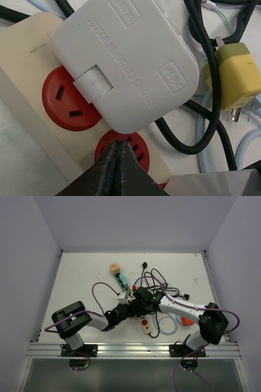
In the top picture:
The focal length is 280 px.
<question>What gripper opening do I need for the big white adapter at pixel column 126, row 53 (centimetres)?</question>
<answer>6 cm.</answer>
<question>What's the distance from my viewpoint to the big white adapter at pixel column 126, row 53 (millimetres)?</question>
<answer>129 mm.</answer>
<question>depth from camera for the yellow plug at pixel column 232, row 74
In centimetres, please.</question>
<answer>22 cm.</answer>
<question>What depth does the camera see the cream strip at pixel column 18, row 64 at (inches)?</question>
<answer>5 in.</answer>
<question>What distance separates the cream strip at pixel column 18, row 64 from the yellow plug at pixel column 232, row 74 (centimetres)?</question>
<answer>16 cm.</answer>
